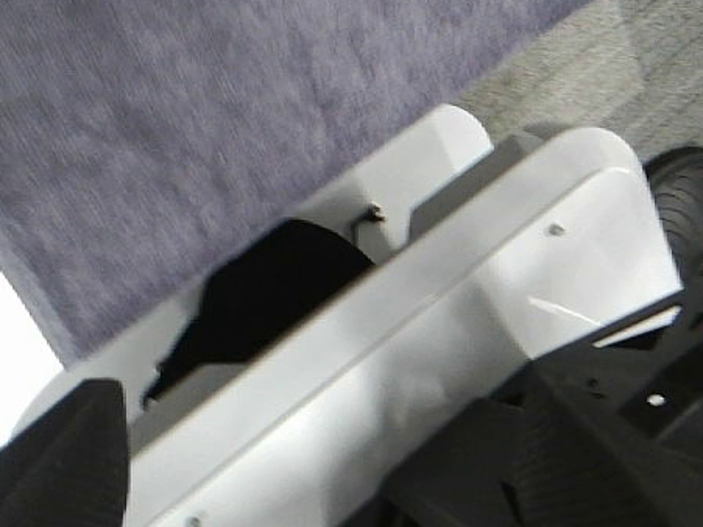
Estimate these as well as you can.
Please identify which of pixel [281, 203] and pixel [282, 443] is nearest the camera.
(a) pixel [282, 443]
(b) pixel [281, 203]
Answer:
(b) pixel [281, 203]
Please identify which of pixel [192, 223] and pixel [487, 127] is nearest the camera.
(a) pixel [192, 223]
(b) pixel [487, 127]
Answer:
(a) pixel [192, 223]
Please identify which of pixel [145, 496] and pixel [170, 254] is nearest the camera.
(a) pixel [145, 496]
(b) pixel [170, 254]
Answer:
(b) pixel [170, 254]
